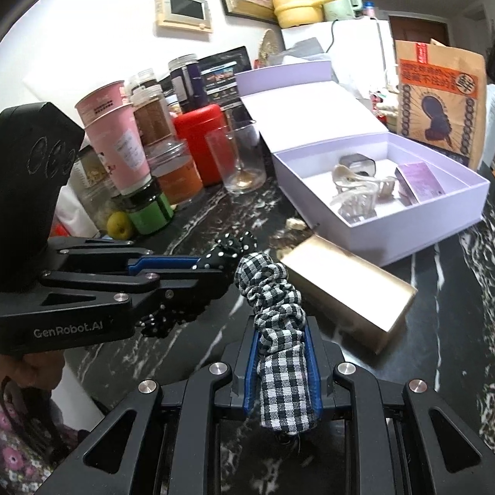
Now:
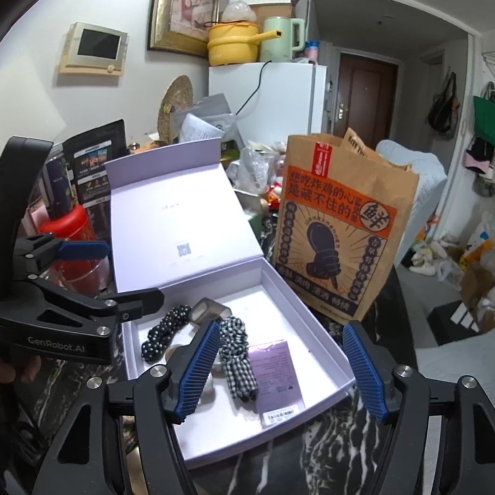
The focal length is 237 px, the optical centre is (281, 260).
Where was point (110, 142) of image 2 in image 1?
[235, 62]
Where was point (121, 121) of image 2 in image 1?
[244, 47]
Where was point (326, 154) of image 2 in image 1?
[423, 49]
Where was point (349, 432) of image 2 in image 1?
[493, 244]
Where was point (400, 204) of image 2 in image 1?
[478, 73]
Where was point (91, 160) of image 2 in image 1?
[217, 76]
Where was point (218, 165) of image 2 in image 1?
[330, 82]
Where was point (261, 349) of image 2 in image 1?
[409, 165]
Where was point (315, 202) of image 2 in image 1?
[424, 81]
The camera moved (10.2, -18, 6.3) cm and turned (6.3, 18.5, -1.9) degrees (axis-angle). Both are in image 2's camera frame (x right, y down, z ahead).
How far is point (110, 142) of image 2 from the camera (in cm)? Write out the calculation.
In image 1: (235, 62)
Lens distortion: too large to triangulate
Depth ≈ 30.5 cm
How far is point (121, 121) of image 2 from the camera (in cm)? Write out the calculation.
In image 1: (244, 47)
Lens distortion: too large to triangulate
Depth ≈ 29.7 cm
